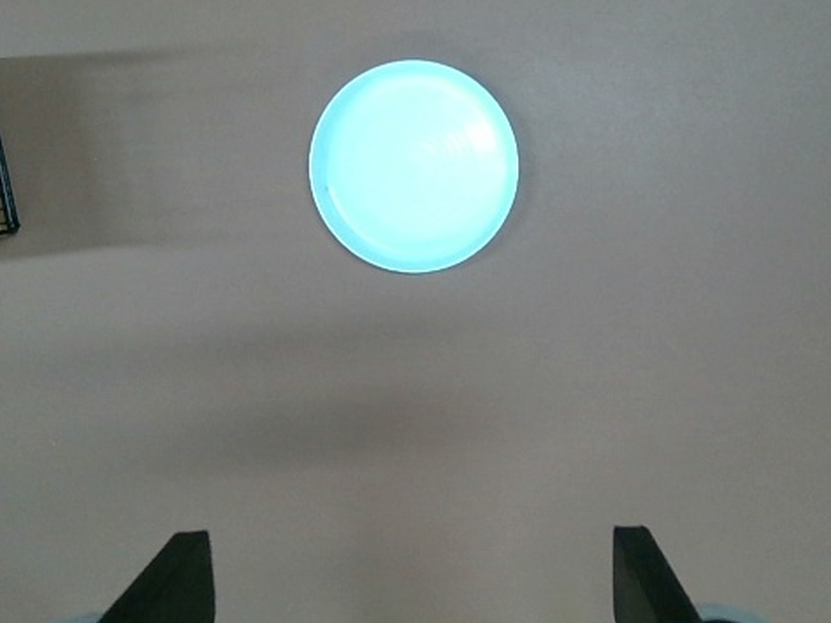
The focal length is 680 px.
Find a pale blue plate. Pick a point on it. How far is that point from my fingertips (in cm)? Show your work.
Where the fingertips would meet: pixel (412, 541), depth ≈ 16.4 cm
Pale blue plate: pixel (411, 167), depth ≈ 61.2 cm
Ahead = object depth − fingertip depth = 61.2 − 16.4 = 44.8 cm
Right of the fingertips ≈ -3.0 cm
Down from the fingertips ≈ -17.4 cm
Total distance = √(ahead² + right² + down²) = √(44.8² + (-3.0)² + (-17.4)²) = 48.2 cm
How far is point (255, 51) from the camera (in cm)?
60.1
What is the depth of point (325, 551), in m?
0.670
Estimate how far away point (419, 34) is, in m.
0.597
